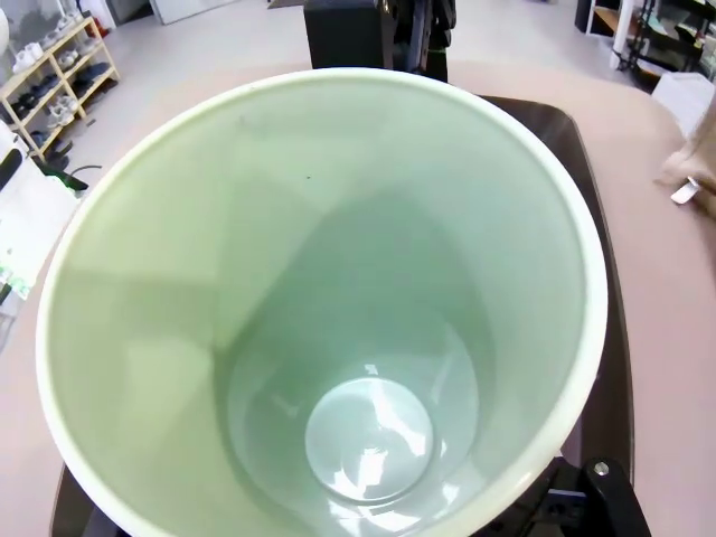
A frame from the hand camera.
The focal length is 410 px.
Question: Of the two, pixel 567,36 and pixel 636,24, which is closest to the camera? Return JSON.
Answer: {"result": "pixel 636,24"}

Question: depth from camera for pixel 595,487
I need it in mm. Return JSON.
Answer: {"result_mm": 73}

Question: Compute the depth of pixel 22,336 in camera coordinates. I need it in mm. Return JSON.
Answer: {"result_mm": 244}

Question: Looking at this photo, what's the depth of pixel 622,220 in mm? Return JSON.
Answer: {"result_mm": 240}

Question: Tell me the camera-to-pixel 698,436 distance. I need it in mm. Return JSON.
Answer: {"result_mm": 157}

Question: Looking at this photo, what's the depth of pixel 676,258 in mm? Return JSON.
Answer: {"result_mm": 219}

